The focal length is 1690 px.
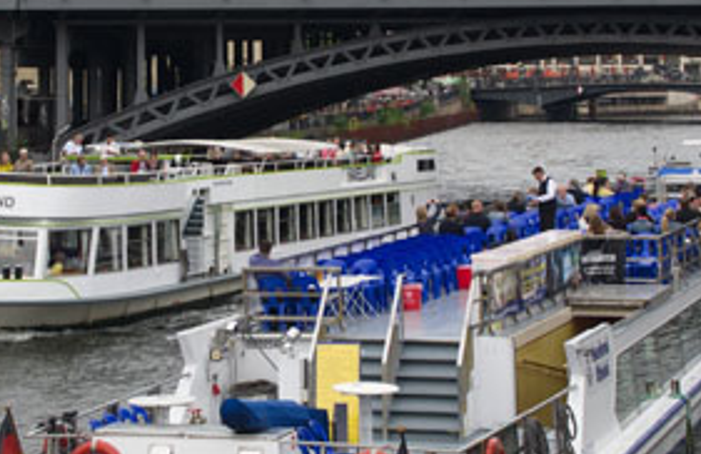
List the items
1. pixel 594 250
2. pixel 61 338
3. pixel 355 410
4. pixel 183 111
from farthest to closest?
pixel 183 111
pixel 61 338
pixel 594 250
pixel 355 410

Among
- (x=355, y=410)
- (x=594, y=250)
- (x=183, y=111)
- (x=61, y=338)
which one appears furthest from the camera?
(x=183, y=111)

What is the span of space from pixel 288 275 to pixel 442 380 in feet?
10.5

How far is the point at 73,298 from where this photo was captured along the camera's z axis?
37.0 m

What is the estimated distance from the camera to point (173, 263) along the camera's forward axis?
40823 millimetres

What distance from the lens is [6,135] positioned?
67.8 m

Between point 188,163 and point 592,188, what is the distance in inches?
512

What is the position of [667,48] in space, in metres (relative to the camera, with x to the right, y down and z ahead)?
(13.16, -7.44, 71.54)

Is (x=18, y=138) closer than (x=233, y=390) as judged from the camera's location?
No

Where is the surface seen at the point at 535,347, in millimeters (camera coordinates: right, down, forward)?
(2467, 1621, 23015)

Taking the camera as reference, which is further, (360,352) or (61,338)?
(61,338)

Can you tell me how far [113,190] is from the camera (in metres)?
38.0

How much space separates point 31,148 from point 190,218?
1316 inches

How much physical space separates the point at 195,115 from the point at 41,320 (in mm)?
33280

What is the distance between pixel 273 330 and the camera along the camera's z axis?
76.5 feet

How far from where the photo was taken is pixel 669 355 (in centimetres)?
2750

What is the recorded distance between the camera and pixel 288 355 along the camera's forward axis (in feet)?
70.4

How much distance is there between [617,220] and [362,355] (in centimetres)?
889

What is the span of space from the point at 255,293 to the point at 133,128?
4715 centimetres

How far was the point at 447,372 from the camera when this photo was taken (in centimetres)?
2102

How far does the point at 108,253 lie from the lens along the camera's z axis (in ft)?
126

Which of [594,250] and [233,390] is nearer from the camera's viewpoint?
[233,390]

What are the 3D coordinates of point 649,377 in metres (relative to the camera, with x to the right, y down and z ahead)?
(4.51, 2.28, 26.06)
